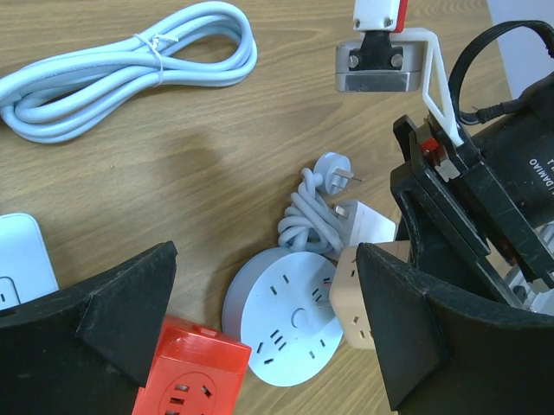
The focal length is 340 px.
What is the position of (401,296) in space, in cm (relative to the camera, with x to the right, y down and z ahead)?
(3.5, 2.5, 9.8)

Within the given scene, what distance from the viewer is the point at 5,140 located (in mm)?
187

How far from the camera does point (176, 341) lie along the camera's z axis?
6.79 inches

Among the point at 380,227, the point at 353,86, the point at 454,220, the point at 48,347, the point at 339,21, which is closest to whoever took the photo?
the point at 48,347

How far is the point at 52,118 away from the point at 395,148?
1.080ft

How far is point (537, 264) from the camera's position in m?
0.15

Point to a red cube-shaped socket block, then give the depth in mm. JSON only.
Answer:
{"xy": [190, 376], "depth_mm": 175}

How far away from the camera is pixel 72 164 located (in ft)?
0.67

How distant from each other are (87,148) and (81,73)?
0.04 metres

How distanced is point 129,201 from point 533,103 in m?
0.23

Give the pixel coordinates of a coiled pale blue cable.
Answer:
[130, 65]

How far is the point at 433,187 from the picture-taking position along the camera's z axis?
0.14 meters

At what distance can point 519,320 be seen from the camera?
0.06 metres

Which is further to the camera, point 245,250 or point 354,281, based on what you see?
point 245,250

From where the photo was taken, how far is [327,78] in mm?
333

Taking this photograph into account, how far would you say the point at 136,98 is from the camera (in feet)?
0.75

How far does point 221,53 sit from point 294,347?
0.23 m

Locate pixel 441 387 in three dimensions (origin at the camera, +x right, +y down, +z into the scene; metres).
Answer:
(0.036, 0.039, 0.075)
